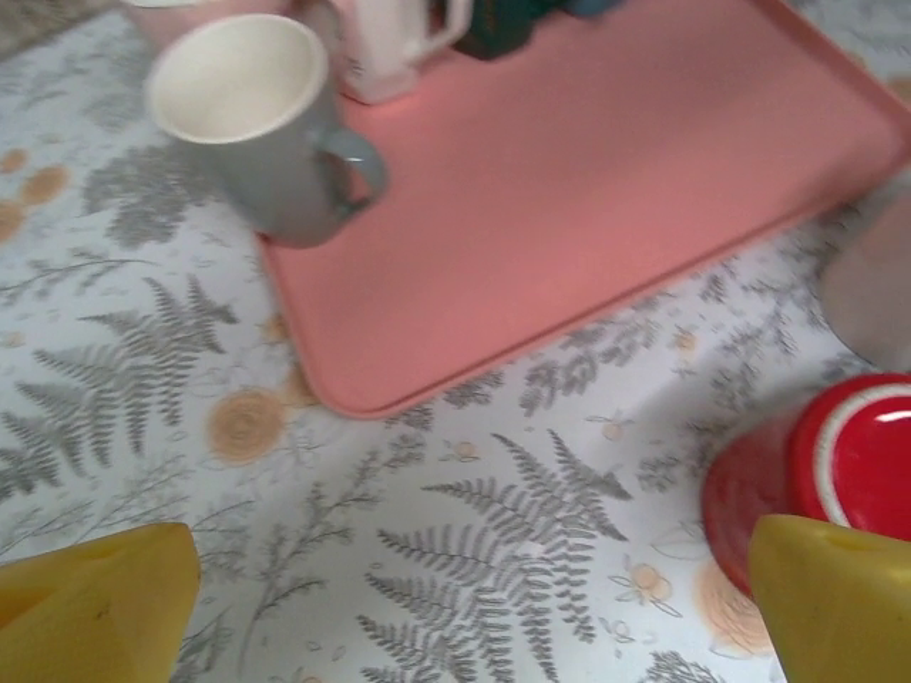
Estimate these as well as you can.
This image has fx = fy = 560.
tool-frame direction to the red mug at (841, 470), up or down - down
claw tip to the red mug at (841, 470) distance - 0.147 meters
